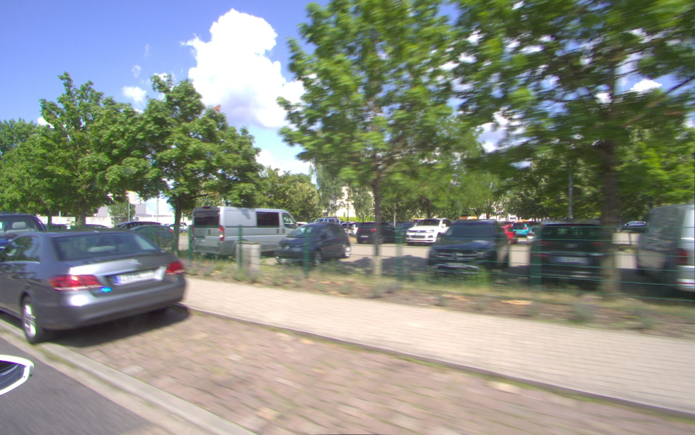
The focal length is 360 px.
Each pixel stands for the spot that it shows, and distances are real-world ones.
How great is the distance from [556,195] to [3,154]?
175 ft

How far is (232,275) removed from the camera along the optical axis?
27.6ft

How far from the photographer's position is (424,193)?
22.2 metres

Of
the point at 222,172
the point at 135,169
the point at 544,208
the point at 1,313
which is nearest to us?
the point at 1,313

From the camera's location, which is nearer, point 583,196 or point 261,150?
point 261,150

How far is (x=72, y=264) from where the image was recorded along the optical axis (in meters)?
4.44

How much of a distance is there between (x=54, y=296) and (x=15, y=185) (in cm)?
3176

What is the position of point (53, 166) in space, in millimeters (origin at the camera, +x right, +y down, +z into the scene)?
(-13766, -2575, 16616)

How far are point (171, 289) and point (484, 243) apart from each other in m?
5.17

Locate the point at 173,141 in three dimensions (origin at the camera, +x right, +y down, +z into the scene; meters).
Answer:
(-6.28, -2.86, 12.76)

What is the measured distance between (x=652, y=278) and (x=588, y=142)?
22.3 ft

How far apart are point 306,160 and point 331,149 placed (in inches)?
69.7

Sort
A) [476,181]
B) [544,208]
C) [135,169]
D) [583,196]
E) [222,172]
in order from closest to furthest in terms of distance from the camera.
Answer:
[135,169] < [222,172] < [583,196] < [476,181] < [544,208]

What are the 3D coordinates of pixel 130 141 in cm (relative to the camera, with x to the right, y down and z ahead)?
(-777, -283, 1269)

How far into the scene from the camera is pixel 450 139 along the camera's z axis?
9.03 metres

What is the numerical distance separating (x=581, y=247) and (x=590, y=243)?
0.47ft

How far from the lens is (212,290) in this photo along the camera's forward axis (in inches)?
288

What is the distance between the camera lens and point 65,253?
4492 millimetres

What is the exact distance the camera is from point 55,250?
15.6 ft

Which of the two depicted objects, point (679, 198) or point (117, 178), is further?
point (679, 198)

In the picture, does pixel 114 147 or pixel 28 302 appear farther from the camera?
pixel 114 147

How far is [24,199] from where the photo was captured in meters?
29.5

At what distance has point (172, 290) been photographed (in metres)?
5.24
